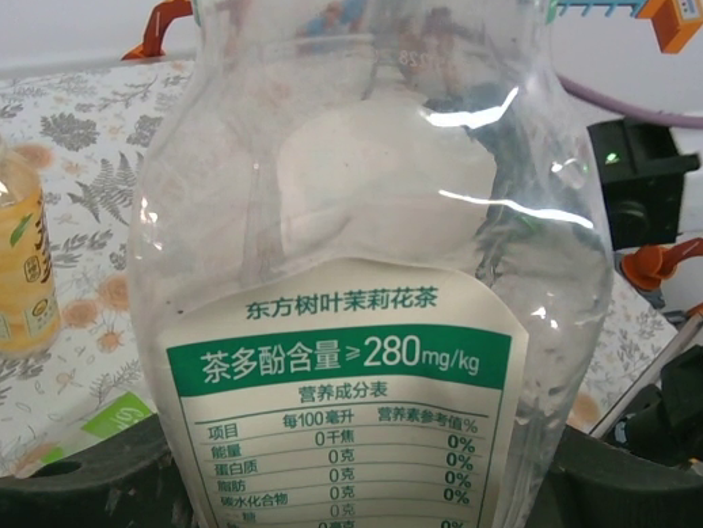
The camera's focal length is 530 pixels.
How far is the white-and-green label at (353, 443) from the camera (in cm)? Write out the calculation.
True span ~ 4.5 cm
Edges: (177, 443), (508, 443)
Span in pixels = 508 - 177 = 331 px
Distance from the camera = focal length * true span / span in pixels = 530 * 4.5 / 331 = 7.2 cm
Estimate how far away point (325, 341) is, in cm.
6.6
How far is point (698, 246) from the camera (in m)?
0.753
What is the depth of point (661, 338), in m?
0.723
